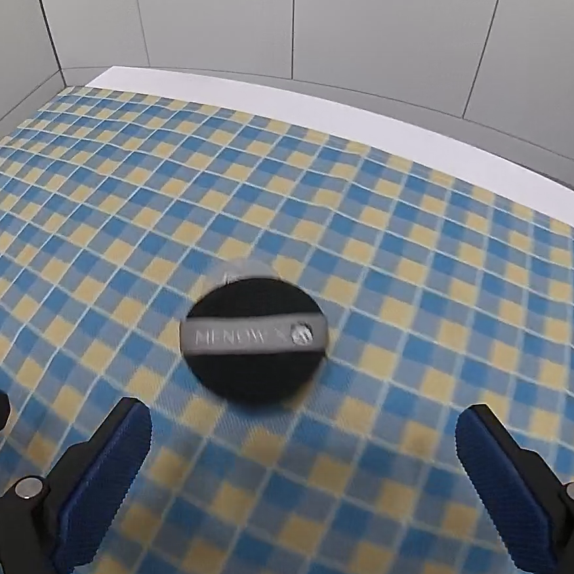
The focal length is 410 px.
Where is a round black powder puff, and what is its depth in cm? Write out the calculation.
Pixel: (257, 337)
Edge pixels: (206, 387), (303, 290)
Size in the image = sqrt((303 - 206)^2 + (387 - 290)^2) = 137 px
True size ≈ 5.2 cm
Distance from the camera = focal length * true size / size in the image = 410 * 5.2 / 137 = 15.6 cm
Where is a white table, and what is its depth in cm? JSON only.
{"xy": [430, 142], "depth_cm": 26.4}
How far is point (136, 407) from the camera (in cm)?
10.6
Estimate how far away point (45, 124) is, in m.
0.278
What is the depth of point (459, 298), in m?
0.194
